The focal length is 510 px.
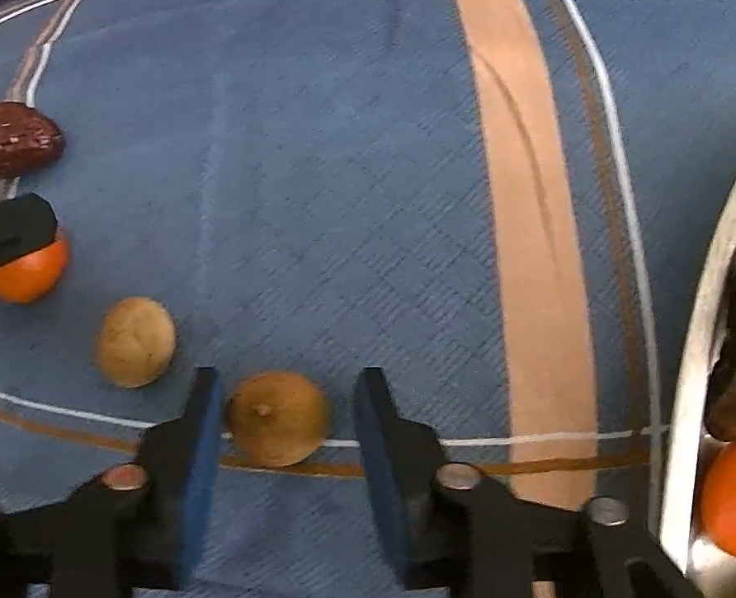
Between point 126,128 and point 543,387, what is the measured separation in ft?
0.551

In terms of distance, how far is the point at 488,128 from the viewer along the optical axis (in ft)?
0.488

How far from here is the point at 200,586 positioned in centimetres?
12.2

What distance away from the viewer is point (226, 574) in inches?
4.82

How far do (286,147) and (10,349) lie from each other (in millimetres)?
123

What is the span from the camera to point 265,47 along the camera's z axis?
0.170 metres

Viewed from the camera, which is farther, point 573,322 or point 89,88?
point 89,88

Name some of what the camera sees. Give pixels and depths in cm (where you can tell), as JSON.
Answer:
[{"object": "small brown longan", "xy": [277, 416], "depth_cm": 11.6}, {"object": "steel tray", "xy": [724, 254]}]

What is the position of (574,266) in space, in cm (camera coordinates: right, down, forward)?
(5.9, -0.8, 13.6)

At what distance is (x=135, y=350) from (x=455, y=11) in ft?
0.522

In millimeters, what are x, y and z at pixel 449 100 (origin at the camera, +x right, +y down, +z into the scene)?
(28, -63, 153)

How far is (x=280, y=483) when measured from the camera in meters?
0.129

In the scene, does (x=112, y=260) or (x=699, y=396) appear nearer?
(x=699, y=396)

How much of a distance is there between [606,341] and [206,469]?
10.7 centimetres

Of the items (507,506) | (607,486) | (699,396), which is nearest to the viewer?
(507,506)

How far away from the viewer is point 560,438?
125mm

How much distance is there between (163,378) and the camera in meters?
0.141

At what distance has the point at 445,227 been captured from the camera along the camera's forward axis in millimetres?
143
